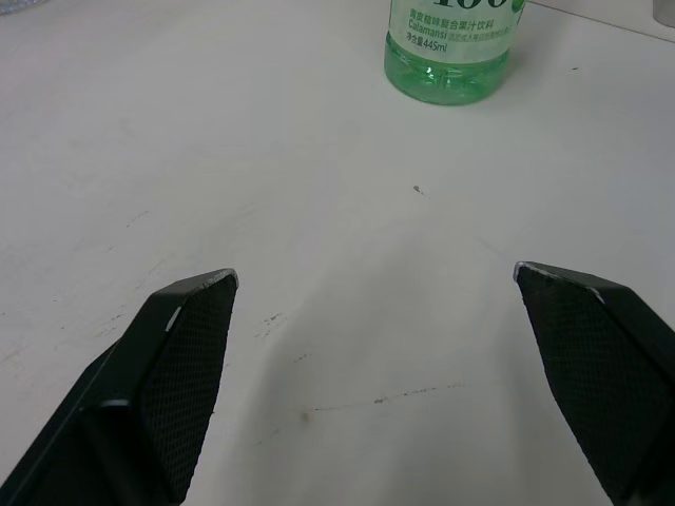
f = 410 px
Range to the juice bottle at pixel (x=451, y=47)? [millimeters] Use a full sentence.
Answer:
The image puts the juice bottle at pixel (x=451, y=47) at a depth of 185 millimetres.
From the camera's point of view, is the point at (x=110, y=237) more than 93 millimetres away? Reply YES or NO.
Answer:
YES
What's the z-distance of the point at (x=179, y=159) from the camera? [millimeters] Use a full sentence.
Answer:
From the look of it, the point at (x=179, y=159) is 178 millimetres from the camera.
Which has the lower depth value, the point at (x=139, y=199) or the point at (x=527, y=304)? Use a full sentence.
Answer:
Weighing the point at (x=139, y=199) against the point at (x=527, y=304) for camera distance, the nearer is the point at (x=527, y=304).
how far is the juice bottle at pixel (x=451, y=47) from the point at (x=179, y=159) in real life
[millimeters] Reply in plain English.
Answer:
Straight-line distance, the point at (x=179, y=159) to the juice bottle at pixel (x=451, y=47): 130 millimetres.
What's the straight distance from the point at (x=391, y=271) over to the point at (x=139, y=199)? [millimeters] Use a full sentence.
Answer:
Measured point to point, the point at (x=391, y=271) and the point at (x=139, y=199) are 104 millimetres apart.
